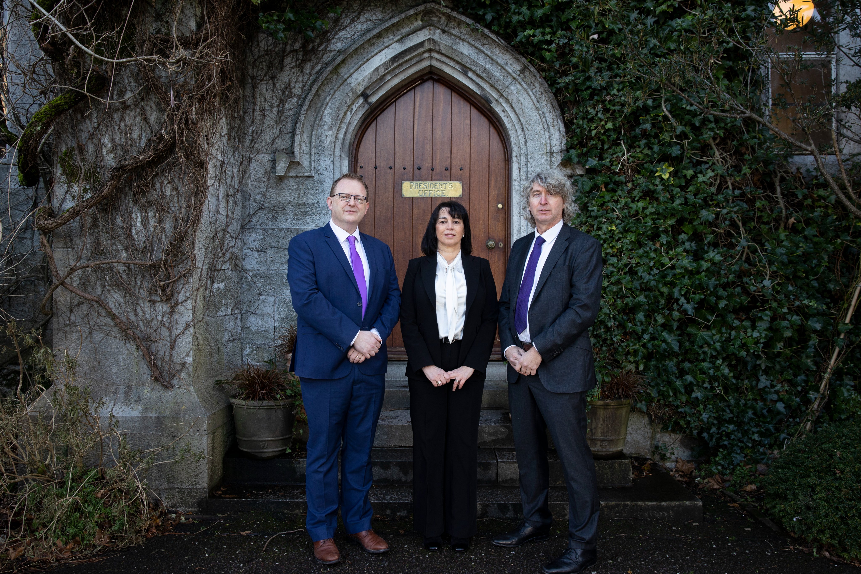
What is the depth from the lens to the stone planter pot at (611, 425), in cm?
327.1
